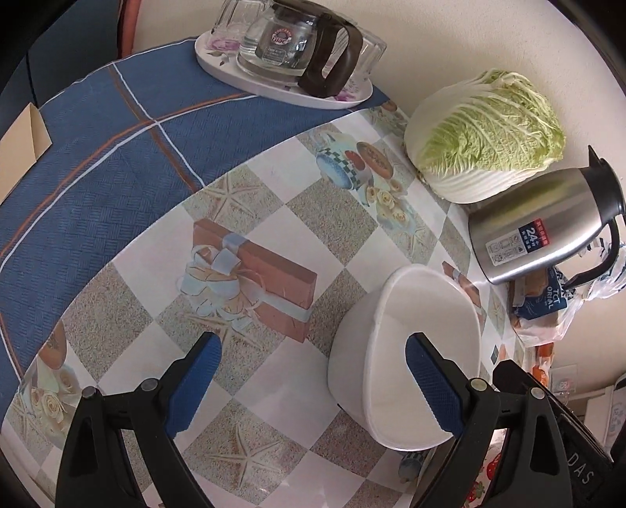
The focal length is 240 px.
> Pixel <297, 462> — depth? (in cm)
~12.4cm
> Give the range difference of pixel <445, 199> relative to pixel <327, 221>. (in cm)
~8.1cm
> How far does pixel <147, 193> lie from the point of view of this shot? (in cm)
~13.5cm
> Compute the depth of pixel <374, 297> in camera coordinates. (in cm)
~12.2cm
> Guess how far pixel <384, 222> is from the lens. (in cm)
~21.9cm
